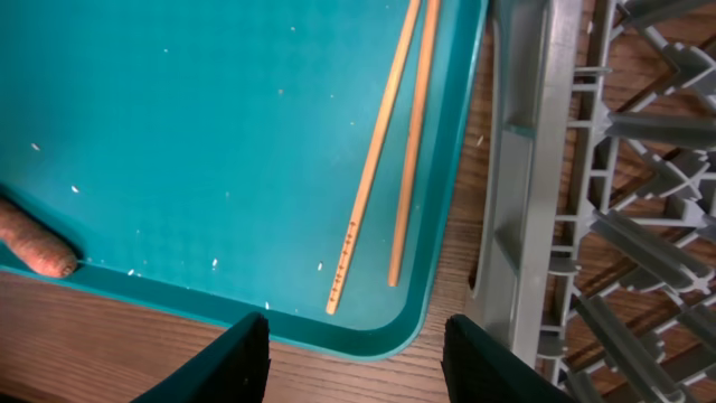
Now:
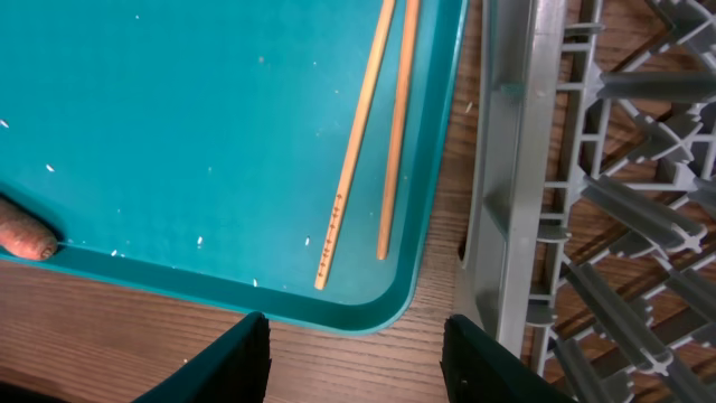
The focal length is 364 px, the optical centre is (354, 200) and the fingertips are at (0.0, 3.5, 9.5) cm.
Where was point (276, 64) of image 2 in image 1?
[294, 97]
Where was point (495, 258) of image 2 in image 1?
[505, 287]
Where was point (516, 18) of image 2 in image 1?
[527, 59]
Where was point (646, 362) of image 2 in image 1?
[657, 400]
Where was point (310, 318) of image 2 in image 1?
[320, 342]
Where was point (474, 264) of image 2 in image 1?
[485, 293]
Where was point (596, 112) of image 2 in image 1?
[605, 148]
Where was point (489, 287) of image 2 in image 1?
[500, 316]
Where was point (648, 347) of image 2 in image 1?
[659, 385]
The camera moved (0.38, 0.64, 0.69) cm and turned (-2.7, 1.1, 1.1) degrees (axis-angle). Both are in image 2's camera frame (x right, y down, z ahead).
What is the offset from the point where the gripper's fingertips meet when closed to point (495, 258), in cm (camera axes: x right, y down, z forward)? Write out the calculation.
In image 1: (505, 287)
Lens distortion: small
Without the rotation = (505, 287) rotated by (2.7, -1.1, -1.1) degrees = (497, 266)
Shift in y = 266 - 258 = 8 px, too small to triangulate
Estimated depth ≈ 15.6 cm
Right of the camera = (x - centre x) · depth / focal length = (495 - 354) · 15.6 / 364 = 6.0 cm
Down from the camera = (y - centre y) · depth / focal length = (258 - 200) · 15.6 / 364 = 2.5 cm
From the fingertips = (right, down, depth) - fingertips = (6.0, 2.5, 15.6) - (0.0, 3.5, 9.5) = (6.0, -1.0, 6.1) cm
Between the fingers? no
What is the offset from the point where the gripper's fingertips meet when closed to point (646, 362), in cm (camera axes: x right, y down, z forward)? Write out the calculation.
In image 1: (657, 400)
Lens distortion: small
Without the rotation = (657, 400) rotated by (2.7, -1.1, -1.1) degrees = (642, 370)
Shift in y = 370 - 362 = 8 px, too small to triangulate
Estimated depth ≈ 14.3 cm
Right of the camera = (x - centre x) · depth / focal length = (646 - 354) · 14.3 / 364 = 11.5 cm
Down from the camera = (y - centre y) · depth / focal length = (362 - 200) · 14.3 / 364 = 6.4 cm
From the fingertips = (right, down, depth) - fingertips = (11.5, 6.4, 14.3) - (0.0, 3.5, 9.5) = (11.5, 2.9, 4.8) cm
Between the fingers? no
